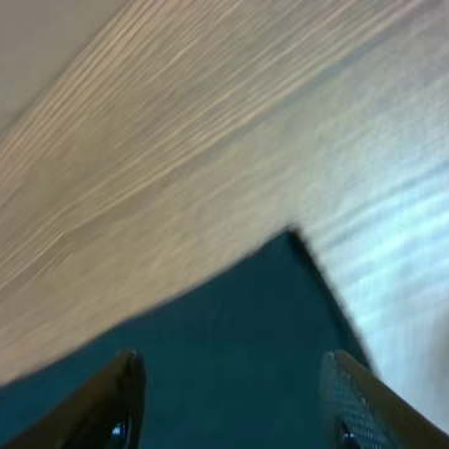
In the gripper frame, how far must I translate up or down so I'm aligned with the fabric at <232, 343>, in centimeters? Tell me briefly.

Go 11.2cm down.

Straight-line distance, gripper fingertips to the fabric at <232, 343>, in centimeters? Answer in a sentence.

From the fingertips, the distance to the fabric at <232, 343> comes to 17.8cm.

